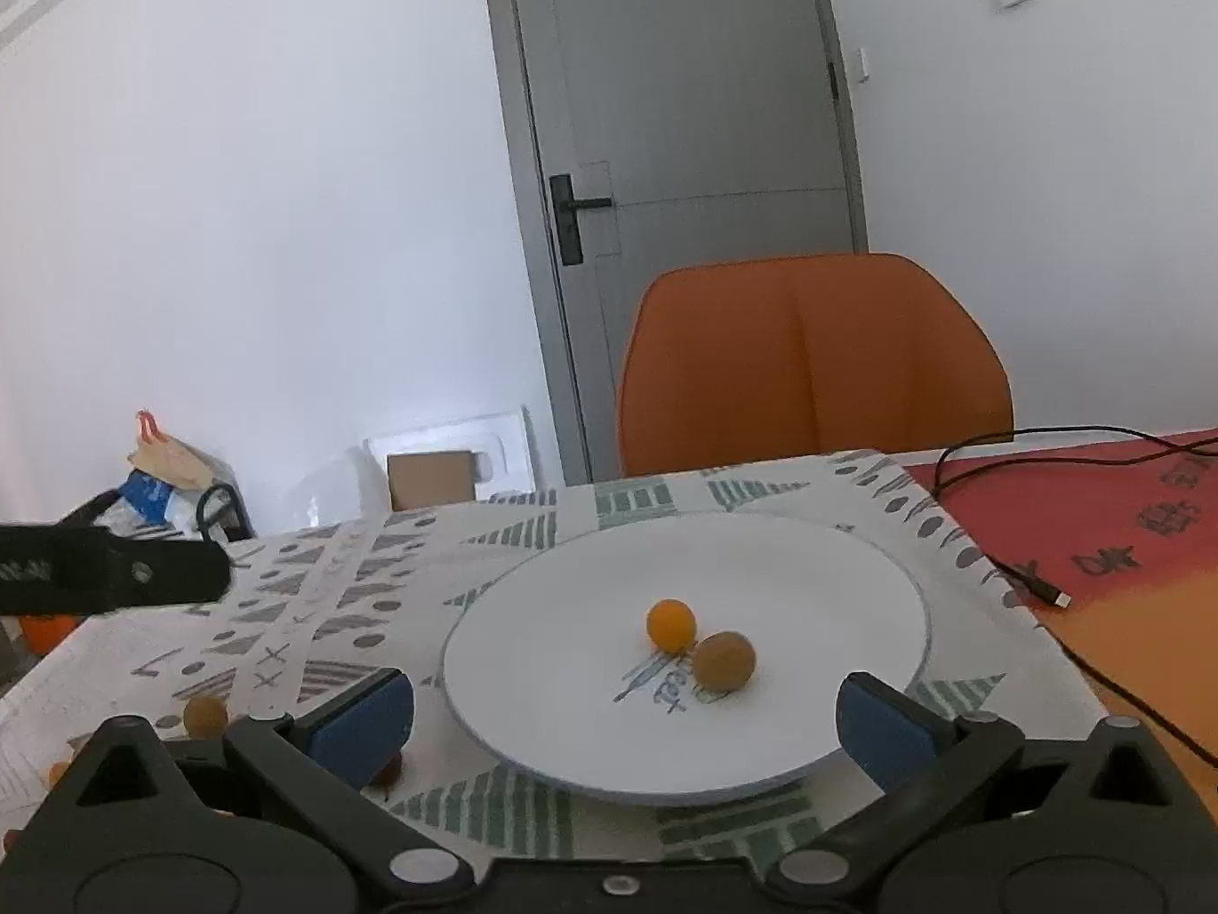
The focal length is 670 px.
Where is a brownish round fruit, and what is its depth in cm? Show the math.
Location: (725, 661)
Edge pixels: (692, 675), (755, 651)
Size in the image = √((755 − 692)² + (675 − 651)²) = 67 px
Actual size ≈ 2.8 cm
Distance = focal length × actual size / size in the image = 670 × 2.8 / 67 = 28.0 cm
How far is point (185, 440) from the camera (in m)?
1.707
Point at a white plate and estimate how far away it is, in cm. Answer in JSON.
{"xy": [825, 579], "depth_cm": 30.6}
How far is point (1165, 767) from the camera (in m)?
0.060
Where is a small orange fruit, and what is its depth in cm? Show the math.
Location: (671, 623)
Edge pixels: (667, 654), (675, 599)
Size in the image = √((675 − 667)² + (654 − 599)²) = 56 px
Actual size ≈ 2.6 cm
Distance = focal length × actual size / size in the image = 670 × 2.6 / 56 = 31.1 cm
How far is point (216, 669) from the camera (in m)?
0.334
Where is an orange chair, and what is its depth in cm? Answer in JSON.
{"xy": [816, 365], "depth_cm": 76.4}
